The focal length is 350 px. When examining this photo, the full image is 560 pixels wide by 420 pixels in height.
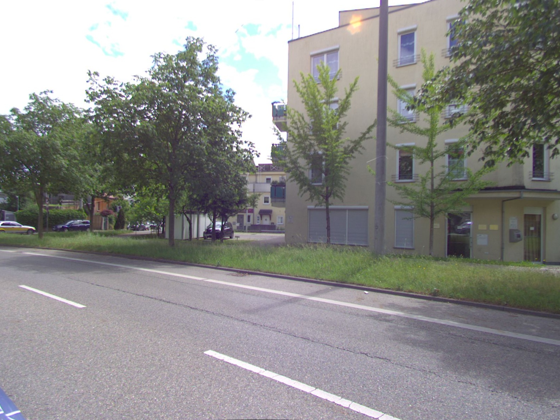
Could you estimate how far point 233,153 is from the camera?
13.8 m

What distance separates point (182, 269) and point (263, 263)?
2.58 meters

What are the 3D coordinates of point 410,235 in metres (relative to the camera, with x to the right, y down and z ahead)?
(6.47, 1.22, 17.72)

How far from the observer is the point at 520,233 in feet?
51.7

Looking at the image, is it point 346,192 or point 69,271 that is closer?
point 69,271

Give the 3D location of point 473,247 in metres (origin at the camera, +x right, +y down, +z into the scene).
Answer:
(10.79, 2.03, 20.15)

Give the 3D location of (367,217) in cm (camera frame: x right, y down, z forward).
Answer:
(462, 39, 1884)

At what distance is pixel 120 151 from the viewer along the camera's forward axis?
13969 mm

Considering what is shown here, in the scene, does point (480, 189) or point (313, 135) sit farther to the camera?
point (313, 135)

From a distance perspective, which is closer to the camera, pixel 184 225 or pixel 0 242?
pixel 0 242

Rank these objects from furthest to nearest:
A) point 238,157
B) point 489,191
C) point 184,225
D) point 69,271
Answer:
1. point 184,225
2. point 489,191
3. point 238,157
4. point 69,271

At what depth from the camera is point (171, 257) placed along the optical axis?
497 inches

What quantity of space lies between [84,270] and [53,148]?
47.0ft

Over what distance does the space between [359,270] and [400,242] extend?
9429 mm

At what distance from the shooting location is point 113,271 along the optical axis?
31.5 feet

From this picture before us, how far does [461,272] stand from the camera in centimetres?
874

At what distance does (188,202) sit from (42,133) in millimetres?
9875

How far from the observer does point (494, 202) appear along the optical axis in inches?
628

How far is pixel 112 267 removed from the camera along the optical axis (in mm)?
10718

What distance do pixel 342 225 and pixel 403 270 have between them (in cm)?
1073

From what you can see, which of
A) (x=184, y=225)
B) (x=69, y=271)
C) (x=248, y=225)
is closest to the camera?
(x=69, y=271)

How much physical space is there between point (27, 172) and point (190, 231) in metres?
10.5

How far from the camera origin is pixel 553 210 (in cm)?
1631
